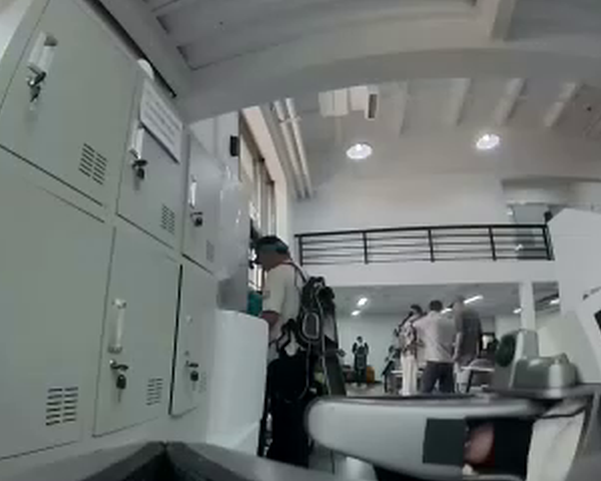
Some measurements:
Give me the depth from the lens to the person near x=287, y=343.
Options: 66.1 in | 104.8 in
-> 66.1 in
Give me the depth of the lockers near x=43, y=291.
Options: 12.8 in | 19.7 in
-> 12.8 in
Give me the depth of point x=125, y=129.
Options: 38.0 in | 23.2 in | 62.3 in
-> 23.2 in
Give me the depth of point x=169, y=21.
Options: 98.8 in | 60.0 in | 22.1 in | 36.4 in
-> 60.0 in
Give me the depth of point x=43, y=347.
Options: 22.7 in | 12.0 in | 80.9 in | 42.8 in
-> 12.0 in
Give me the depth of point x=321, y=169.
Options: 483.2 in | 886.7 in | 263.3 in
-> 263.3 in
